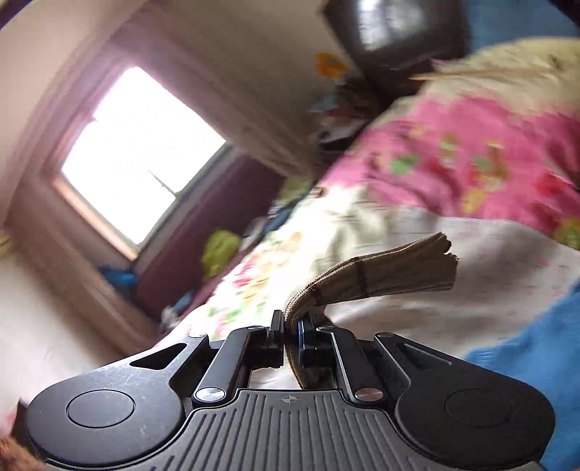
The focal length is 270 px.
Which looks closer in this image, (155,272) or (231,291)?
(231,291)

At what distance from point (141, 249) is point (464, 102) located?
97.53 inches

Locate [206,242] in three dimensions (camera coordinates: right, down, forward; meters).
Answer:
(-0.662, -0.067, 2.051)

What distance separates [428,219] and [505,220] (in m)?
0.171

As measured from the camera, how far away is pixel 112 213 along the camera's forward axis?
2140 millimetres

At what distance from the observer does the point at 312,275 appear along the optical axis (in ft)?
1.929

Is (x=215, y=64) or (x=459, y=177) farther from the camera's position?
(x=215, y=64)

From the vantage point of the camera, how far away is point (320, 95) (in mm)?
1765

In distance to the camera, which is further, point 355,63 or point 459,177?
point 355,63

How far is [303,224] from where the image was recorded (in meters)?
0.862

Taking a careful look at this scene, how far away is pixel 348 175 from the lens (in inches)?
33.69

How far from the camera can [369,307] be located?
38.1 centimetres

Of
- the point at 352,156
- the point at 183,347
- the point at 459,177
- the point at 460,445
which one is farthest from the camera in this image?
the point at 352,156

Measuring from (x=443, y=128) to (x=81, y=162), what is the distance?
2822 mm

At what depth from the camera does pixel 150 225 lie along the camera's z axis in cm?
225.0

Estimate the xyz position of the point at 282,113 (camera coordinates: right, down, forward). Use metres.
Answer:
(-0.061, -0.966, 1.738)

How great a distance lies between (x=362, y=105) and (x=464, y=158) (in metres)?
0.877

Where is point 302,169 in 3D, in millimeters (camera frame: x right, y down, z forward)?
(73, -549, 1769)

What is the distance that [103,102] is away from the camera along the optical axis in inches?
68.87

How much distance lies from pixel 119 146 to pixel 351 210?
7.556 ft

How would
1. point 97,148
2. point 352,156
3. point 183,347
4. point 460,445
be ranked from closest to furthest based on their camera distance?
1. point 460,445
2. point 183,347
3. point 352,156
4. point 97,148

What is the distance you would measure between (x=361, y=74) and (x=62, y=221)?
106.86 inches

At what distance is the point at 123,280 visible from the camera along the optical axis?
207.0 cm
